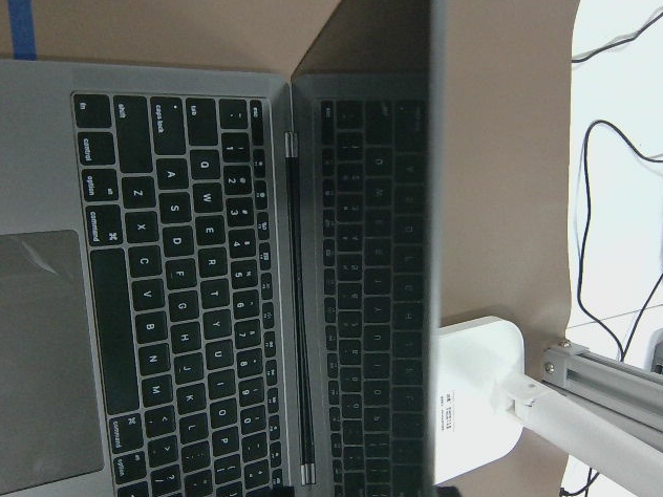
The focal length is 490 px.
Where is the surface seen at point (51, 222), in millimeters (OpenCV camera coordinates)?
(-145, -13, 252)

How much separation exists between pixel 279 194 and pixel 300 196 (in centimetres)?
1.4

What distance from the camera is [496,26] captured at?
0.37m

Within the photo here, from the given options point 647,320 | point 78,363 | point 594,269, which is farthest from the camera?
point 647,320

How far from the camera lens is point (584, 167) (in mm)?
588

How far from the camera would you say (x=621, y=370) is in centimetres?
38.8

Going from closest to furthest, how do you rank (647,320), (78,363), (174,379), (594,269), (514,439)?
(78,363), (174,379), (514,439), (594,269), (647,320)

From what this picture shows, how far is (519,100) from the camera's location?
0.39m

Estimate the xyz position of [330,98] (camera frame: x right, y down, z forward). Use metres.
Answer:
(0.000, -0.091, 0.294)

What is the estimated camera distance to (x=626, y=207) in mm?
634

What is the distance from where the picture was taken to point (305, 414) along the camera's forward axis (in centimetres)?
33.0

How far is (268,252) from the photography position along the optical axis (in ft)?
1.00

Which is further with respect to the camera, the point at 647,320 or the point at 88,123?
the point at 647,320

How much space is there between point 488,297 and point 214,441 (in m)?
0.24

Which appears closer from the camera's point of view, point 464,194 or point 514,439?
point 464,194

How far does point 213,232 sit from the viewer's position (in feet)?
0.95

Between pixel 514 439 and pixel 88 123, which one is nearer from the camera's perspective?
pixel 88 123

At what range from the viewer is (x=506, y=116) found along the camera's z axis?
1.266 feet

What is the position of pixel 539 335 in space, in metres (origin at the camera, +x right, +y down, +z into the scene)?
(0.183, 0.076, 0.428)

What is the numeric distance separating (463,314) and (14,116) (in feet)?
1.06

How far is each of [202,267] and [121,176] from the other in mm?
68

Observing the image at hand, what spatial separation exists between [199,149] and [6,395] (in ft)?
0.54

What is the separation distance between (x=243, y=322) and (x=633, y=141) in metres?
0.58
